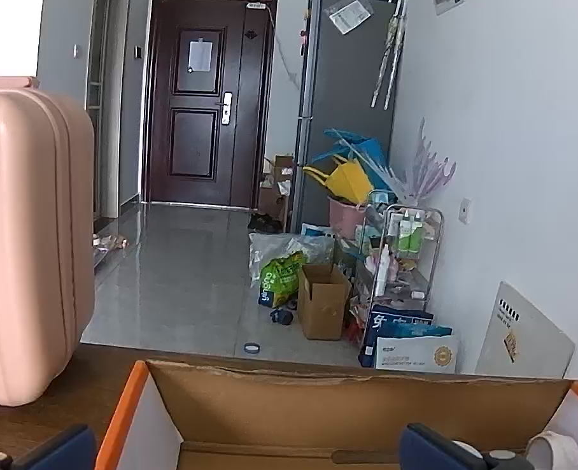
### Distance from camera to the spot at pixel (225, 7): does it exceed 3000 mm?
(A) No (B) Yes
(B)

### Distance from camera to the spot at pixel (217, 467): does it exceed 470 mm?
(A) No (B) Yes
(A)

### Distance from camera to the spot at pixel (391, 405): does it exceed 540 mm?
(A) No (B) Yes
(A)

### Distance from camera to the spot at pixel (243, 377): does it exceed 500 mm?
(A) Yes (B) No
(B)

